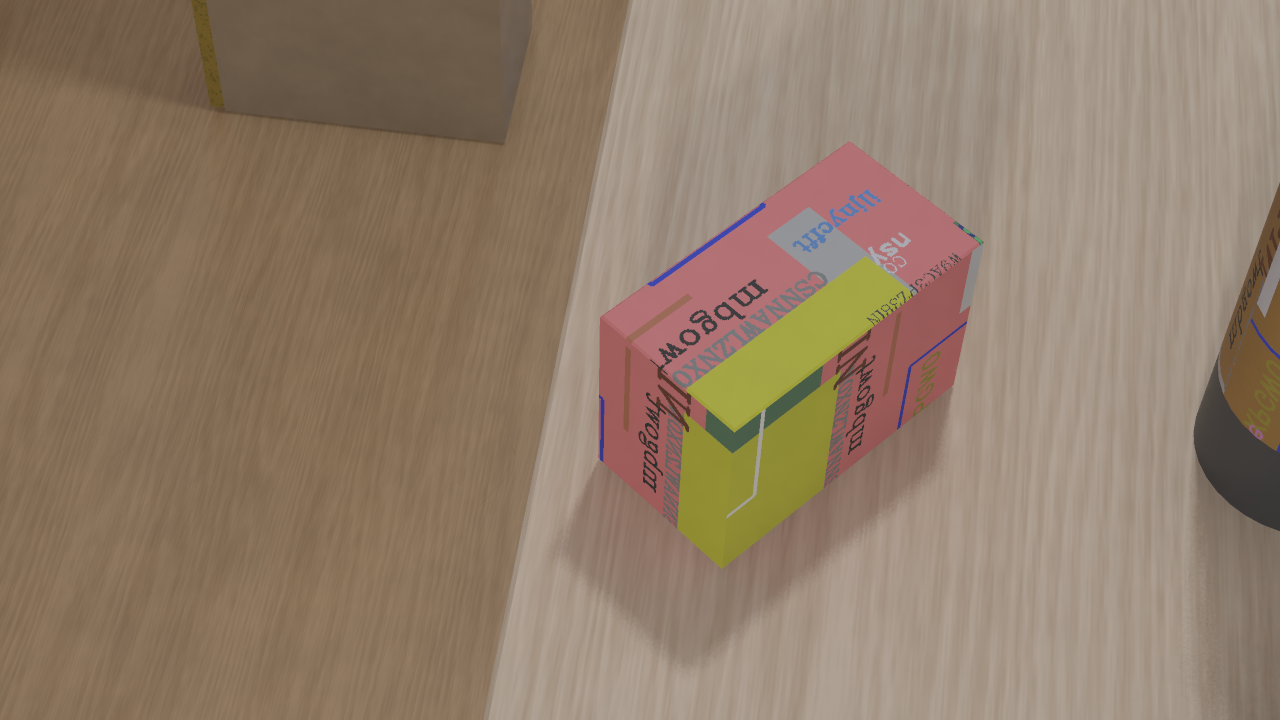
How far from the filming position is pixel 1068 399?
82.9 centimetres

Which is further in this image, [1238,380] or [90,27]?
[90,27]

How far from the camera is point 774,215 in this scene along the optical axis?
77.3 cm

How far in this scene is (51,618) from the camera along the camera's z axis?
1810 mm

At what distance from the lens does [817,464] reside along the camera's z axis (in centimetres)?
78.4

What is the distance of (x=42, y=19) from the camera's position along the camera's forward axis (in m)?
2.224

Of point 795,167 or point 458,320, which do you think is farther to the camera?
point 458,320

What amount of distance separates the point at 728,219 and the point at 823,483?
129 millimetres

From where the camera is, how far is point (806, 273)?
757 mm

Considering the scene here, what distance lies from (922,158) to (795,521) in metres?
0.182

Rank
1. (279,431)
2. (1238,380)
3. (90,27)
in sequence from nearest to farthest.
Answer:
(1238,380) → (279,431) → (90,27)

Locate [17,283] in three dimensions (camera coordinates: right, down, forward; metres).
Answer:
(-0.550, -0.068, 2.020)

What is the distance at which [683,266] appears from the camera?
758 millimetres

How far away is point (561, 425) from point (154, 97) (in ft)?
4.719

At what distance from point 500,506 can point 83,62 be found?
0.657 metres

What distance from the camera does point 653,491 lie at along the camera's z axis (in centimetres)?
78.8

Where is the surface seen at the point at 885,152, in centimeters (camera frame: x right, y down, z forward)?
(9.7, -8.2, 90.2)
